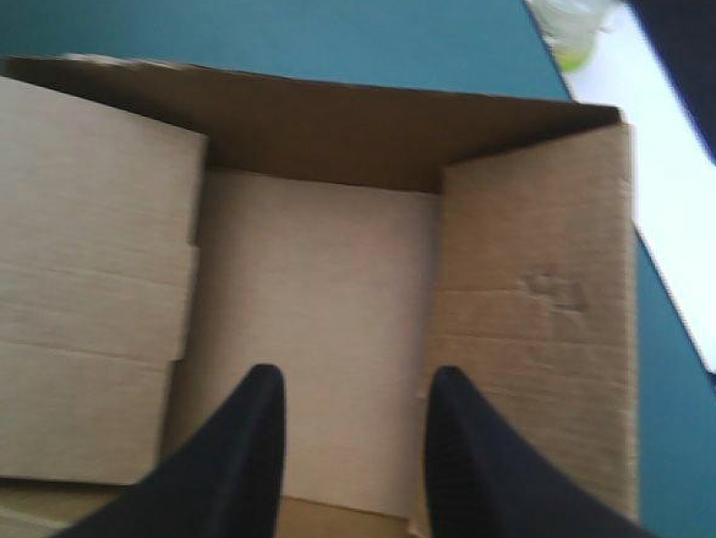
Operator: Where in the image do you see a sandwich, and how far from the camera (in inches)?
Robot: not visible
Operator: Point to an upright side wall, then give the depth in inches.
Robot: column 533, row 315, 10.6 in
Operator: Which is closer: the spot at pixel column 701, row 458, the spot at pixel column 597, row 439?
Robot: the spot at pixel column 597, row 439
